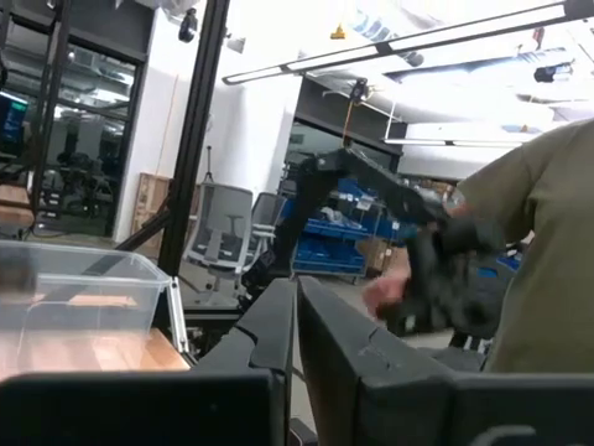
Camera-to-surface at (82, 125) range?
approx. 4.64 m

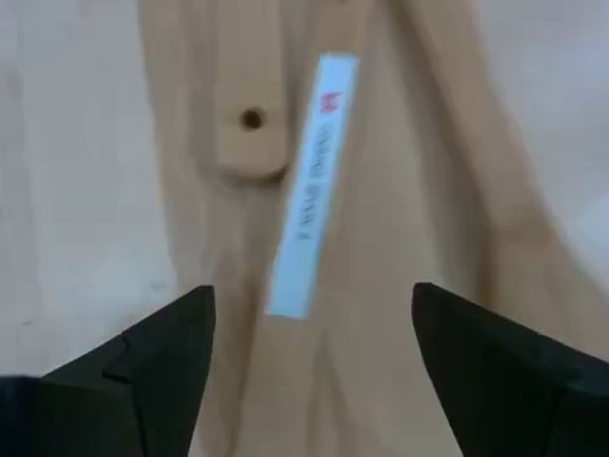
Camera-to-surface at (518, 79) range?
approx. 0.16 m

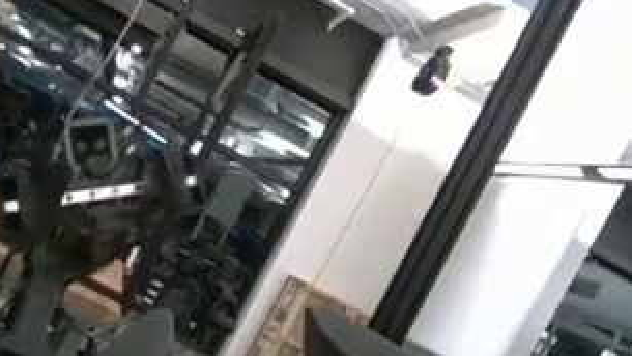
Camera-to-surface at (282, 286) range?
approx. 5.17 m

